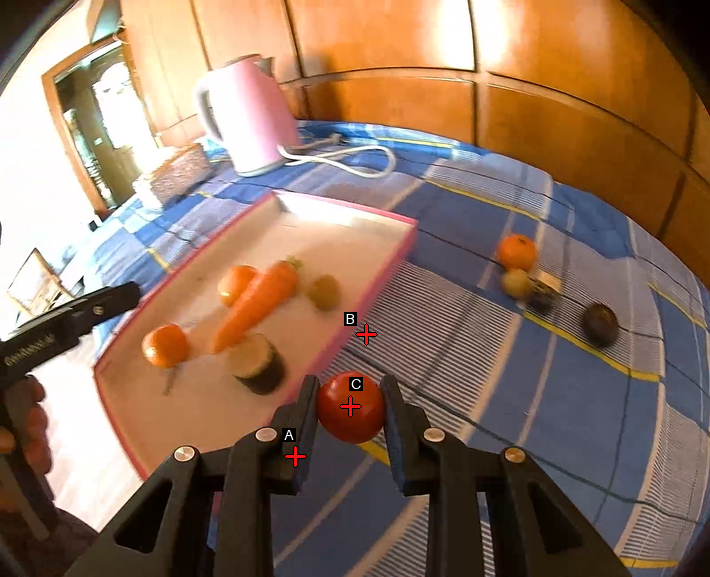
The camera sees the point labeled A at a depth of 0.070 m.
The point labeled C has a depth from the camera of 0.097 m.
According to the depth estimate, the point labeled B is 0.202 m from the camera.
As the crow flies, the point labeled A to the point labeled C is 0.032 m.
